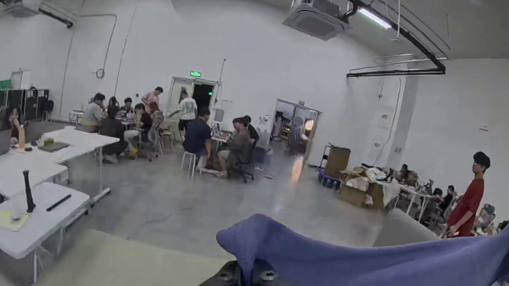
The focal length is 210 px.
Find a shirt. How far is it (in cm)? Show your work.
Position in the image: (198, 133)
Opposite edges: (194, 153), (201, 119)
Size in pixels = √((201 - 194)² + (153 - 119)²) = 35 px
True size ≈ 61.1 cm
Depth = focal length · true size / size in pixels = 210 · 61.1 / 35 = 366.6 cm
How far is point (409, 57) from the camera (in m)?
4.899
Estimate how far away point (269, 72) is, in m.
6.209
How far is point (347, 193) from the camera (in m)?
4.412
